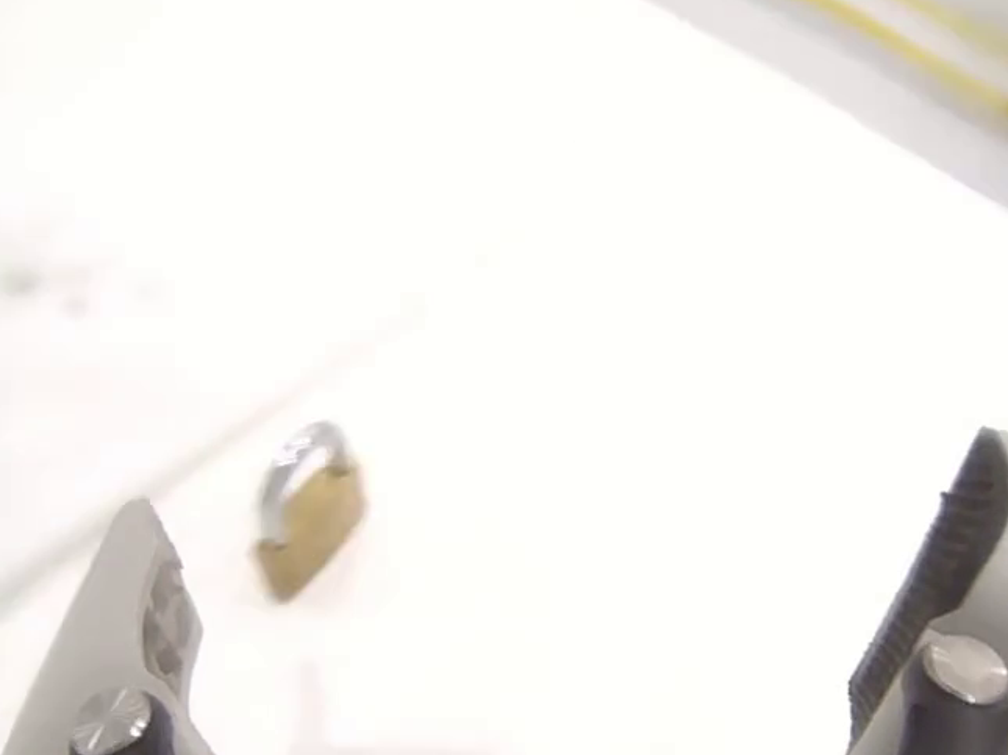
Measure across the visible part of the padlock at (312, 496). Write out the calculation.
Physical span ~ 4.2 cm
Edges: (258, 562), (349, 452)
Span in the image = sqrt((349 - 258)**2 + (562 - 452)**2) = 143 px
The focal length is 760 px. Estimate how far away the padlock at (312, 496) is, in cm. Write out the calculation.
Distance = focal length * physical span / span in the image = 760 * 4.2 / 143 = 22.3 cm
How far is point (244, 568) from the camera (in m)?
0.25
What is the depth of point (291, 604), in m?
0.25
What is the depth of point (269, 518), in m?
0.21
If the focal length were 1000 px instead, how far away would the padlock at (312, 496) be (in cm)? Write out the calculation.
Distance = focal length * physical span / span in the image = 1000 * 4.2 / 143 = 29.4 cm
